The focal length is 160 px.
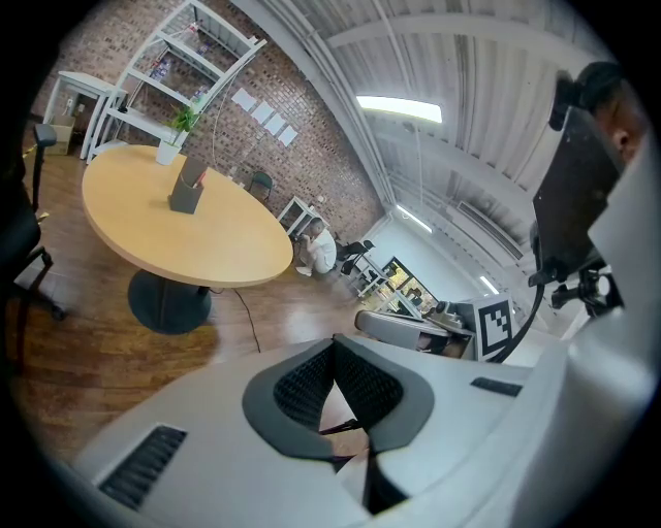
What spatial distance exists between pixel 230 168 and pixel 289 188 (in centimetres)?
113.4

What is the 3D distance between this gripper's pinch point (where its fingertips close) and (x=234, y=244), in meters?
0.505

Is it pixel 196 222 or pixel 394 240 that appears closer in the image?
pixel 196 222

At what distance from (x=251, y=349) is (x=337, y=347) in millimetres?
1117

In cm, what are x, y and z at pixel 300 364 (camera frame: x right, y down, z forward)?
(-1.6, 5.2, 7.1)

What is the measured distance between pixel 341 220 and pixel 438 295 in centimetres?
351.3

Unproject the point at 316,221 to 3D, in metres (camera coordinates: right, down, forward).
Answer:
(-0.224, -0.670, 2.411)

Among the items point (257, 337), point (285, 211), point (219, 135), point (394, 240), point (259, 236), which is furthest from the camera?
point (394, 240)

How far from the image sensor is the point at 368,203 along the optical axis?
454.3cm

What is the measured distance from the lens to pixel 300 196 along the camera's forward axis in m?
3.052

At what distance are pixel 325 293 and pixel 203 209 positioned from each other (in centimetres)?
209.5

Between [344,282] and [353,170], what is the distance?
8.623 feet

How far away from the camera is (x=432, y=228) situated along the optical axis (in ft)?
11.067

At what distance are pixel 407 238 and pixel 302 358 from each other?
17.335 feet

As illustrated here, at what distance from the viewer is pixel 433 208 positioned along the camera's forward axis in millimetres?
2959

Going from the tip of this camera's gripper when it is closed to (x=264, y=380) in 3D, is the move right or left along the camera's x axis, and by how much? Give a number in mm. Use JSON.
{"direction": "left", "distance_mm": 37}

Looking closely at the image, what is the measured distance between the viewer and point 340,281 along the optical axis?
339.9 cm

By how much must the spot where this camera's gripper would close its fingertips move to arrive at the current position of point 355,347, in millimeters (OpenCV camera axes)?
(7, -2, -22)

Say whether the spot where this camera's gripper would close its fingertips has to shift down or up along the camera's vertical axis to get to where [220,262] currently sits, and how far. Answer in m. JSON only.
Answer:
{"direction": "up", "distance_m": 0.056}

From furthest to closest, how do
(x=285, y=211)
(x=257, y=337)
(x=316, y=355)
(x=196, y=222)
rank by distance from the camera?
(x=285, y=211), (x=257, y=337), (x=196, y=222), (x=316, y=355)

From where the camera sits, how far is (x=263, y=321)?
3.872 ft

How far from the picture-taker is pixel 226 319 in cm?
94.4

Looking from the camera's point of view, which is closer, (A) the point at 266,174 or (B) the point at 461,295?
(A) the point at 266,174

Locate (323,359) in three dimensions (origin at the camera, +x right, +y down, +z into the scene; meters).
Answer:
(-0.004, 0.061, 0.089)

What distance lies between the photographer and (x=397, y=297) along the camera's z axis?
11.692 feet

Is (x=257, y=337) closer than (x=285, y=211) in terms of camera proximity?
Yes

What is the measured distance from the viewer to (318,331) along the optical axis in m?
1.582
